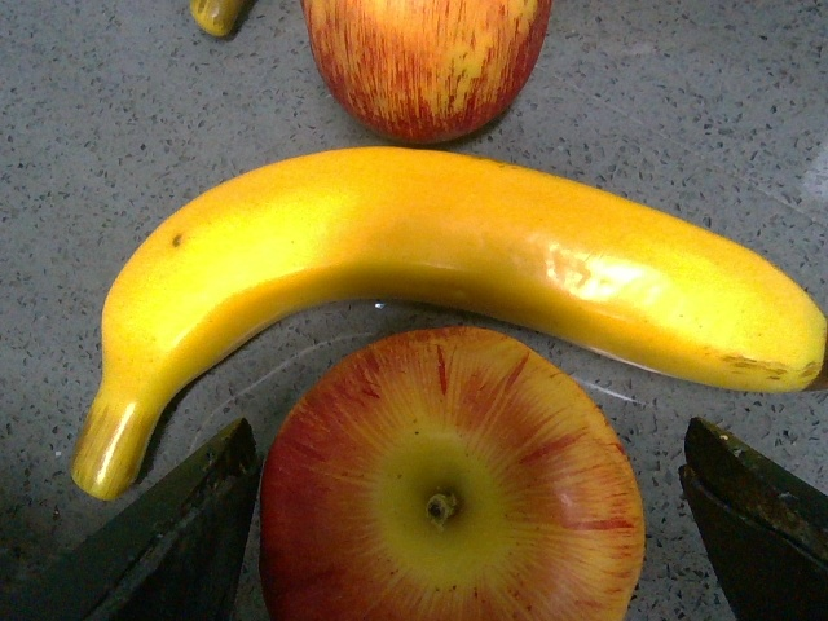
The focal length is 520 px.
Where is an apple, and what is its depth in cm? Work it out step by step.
Pixel: (446, 479)
Edges: (263, 473), (633, 473)
Span in pixels = 633 - 263 = 370 px
Real span ~ 6.1 cm
Distance from the camera = focal length * real span / span in pixels = 520 * 6.1 / 370 = 8.6 cm
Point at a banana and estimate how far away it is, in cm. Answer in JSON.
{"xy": [524, 246], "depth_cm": 12.3}
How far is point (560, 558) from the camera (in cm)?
7.5
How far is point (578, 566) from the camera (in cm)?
7.5
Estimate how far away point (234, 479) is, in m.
0.088
